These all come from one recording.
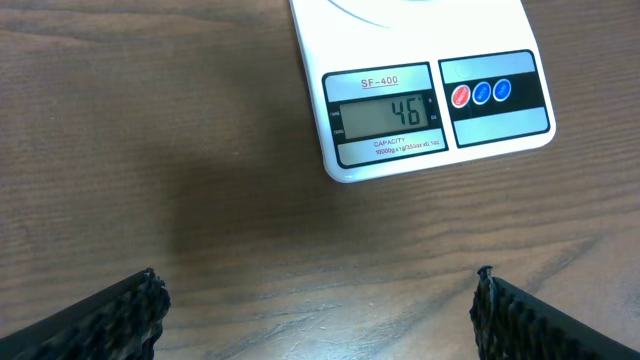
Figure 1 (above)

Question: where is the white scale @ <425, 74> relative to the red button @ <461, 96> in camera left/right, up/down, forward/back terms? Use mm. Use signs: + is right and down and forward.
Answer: (-23, -13, -2)

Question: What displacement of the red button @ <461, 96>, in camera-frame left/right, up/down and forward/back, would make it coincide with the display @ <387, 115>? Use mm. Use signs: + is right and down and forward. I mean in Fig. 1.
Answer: (-47, +13, -9)

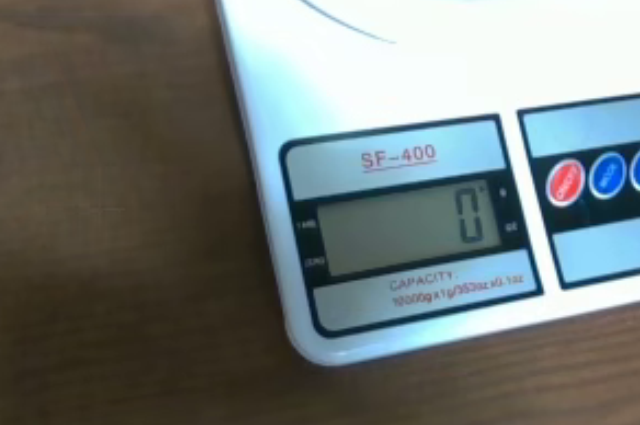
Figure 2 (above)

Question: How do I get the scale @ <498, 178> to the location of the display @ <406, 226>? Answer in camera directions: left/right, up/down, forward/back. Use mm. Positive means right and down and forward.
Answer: (-28, +15, -8)

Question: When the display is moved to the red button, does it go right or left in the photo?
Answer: right

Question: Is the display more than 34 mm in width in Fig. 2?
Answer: no

